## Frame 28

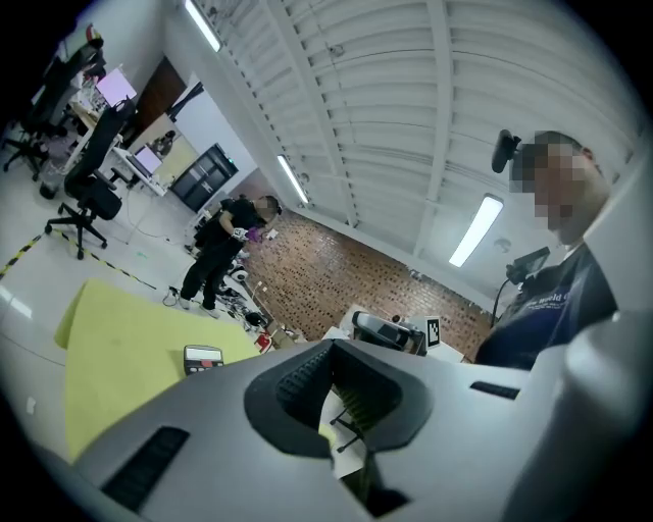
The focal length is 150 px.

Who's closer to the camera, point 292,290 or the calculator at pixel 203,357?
The calculator at pixel 203,357, by the look of it.
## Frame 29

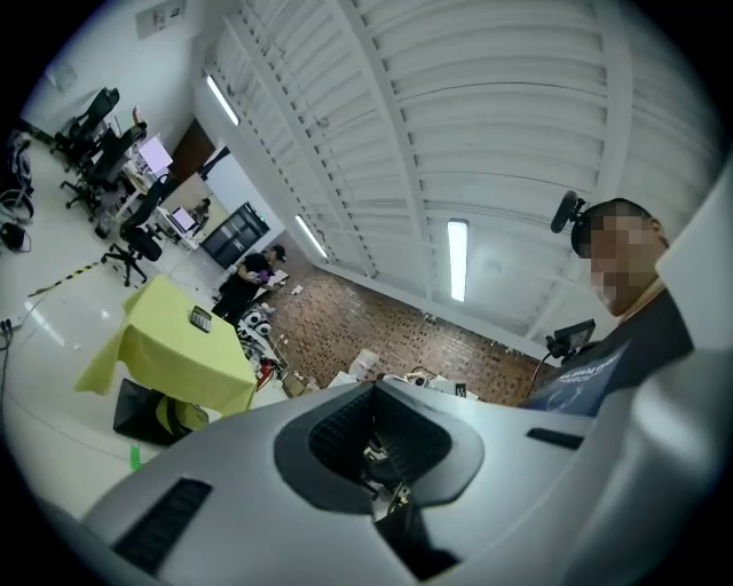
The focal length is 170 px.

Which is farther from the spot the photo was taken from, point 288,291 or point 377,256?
That's point 288,291.
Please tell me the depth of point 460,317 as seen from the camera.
It's roughly 2.63 m from the lens.
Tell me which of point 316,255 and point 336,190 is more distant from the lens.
I'd go with point 316,255.
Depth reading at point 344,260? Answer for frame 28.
3.08 m, roughly.
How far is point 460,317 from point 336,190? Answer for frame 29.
Just about 2.90 m.
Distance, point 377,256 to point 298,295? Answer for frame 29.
They're about 2.50 m apart.
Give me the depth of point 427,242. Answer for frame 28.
Its depth is about 2.43 m.
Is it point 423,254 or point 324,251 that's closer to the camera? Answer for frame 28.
It's point 423,254.
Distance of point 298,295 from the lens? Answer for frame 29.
Around 4.54 m.
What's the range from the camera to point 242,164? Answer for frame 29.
Its depth is about 2.85 m.
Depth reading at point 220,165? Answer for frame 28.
Looks like 5.66 m.
